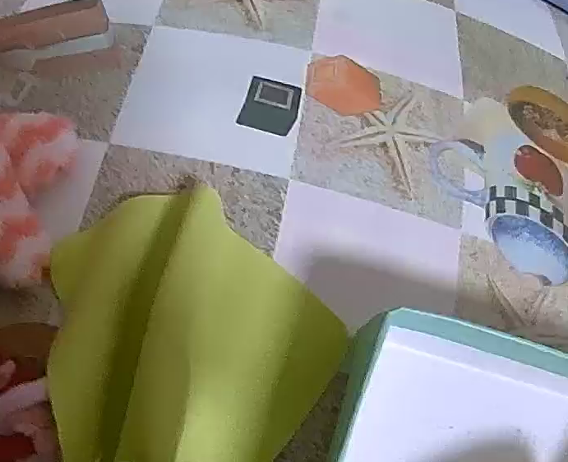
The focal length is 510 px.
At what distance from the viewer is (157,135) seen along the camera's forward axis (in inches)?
7.15

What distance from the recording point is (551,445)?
0.514 feet

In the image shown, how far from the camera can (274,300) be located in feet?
0.522

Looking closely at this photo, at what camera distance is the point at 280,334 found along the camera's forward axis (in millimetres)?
155

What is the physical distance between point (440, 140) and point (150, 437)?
0.156 metres

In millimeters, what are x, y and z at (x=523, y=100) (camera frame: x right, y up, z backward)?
(116, 66, -217)

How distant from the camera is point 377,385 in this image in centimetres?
15.4

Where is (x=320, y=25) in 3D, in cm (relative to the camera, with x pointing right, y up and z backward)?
(2.1, 9.2, -21.4)

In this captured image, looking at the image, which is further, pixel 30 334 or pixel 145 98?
pixel 145 98

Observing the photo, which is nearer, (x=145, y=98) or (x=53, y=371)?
(x=53, y=371)

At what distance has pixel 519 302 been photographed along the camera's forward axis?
0.583ft

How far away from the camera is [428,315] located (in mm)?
135

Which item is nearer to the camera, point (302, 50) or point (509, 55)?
point (302, 50)

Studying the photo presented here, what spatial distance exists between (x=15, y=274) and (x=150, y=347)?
0.052 meters

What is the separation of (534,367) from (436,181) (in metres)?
0.076

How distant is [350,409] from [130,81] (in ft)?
0.478

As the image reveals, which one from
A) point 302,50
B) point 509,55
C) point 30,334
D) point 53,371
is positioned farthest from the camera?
point 509,55

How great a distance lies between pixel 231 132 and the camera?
0.186m

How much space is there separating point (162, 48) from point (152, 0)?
33 mm

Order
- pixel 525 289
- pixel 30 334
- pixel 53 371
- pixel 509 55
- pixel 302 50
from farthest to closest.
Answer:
pixel 509 55 → pixel 302 50 → pixel 525 289 → pixel 30 334 → pixel 53 371

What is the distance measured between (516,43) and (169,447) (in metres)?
0.247

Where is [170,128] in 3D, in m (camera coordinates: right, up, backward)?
(-0.040, 0.039, -0.183)

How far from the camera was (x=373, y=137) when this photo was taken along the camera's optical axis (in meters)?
0.193
